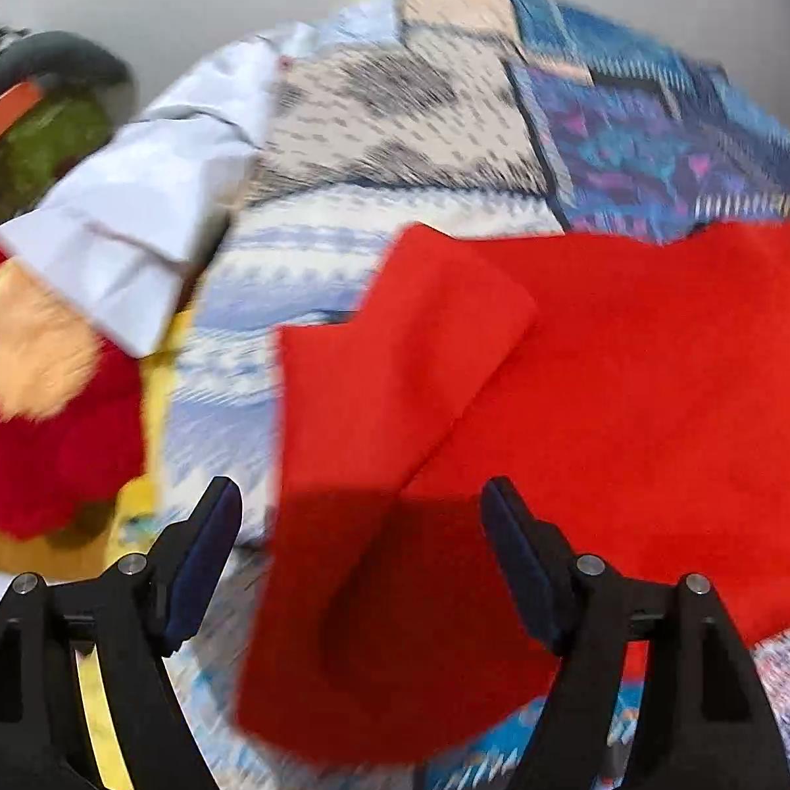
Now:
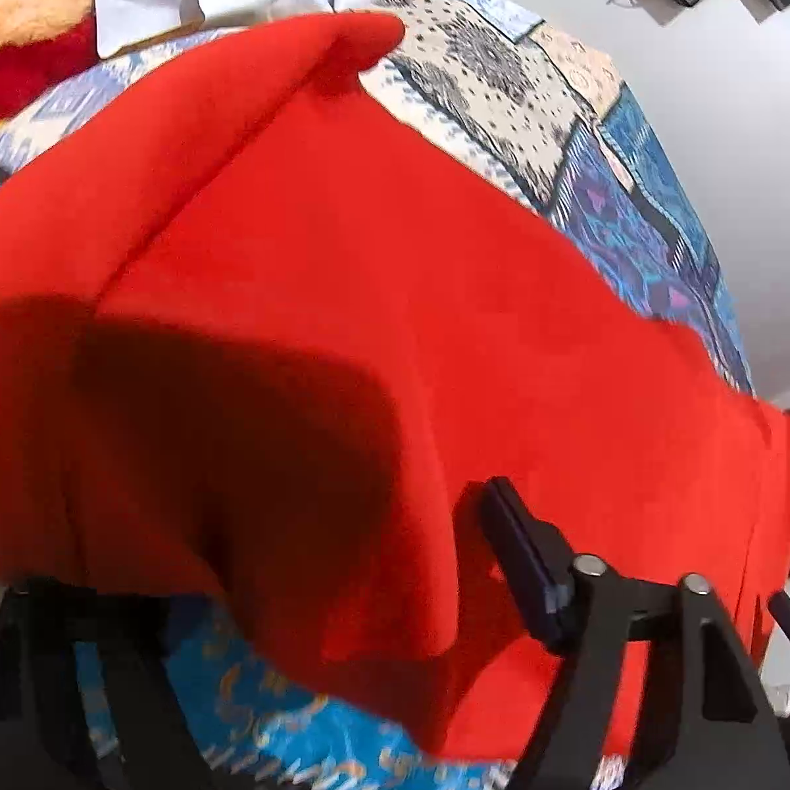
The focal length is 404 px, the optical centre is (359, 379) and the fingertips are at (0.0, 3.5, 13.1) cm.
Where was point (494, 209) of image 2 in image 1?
[498, 265]
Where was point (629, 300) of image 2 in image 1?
[660, 226]
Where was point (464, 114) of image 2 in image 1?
[432, 171]
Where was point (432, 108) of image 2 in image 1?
[407, 193]
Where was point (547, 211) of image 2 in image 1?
[553, 193]
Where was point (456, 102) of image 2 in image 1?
[417, 164]
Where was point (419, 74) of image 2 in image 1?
[371, 169]
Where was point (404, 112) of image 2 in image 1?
[395, 219]
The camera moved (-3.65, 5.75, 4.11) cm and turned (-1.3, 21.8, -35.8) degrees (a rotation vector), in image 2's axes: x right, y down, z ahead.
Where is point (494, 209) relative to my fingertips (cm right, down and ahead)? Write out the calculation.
In image 1: (498, 265)
Lens distortion: too large to triangulate
Estimated depth ≈ 17.3 cm
Right of the camera ≈ 6.4 cm
Down from the camera ≈ -8.1 cm
Offset = (right, down, depth) − fingertips = (6.4, -8.1, 17.3) − (0.0, 3.5, 13.1) = (6.4, -11.6, 4.2) cm
Would closing now pinch that exact spot? no
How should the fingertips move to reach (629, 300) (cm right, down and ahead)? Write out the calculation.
In image 1: (660, 226)
Lens distortion: too large to triangulate
Estimated depth ≈ 22.6 cm
Right of the camera ≈ 18.3 cm
Down from the camera ≈ -5.4 cm
Offset = (right, down, depth) − fingertips = (18.3, -5.4, 22.6) − (0.0, 3.5, 13.1) = (18.3, -8.9, 9.5) cm
Would closing now pinch that exact spot? no
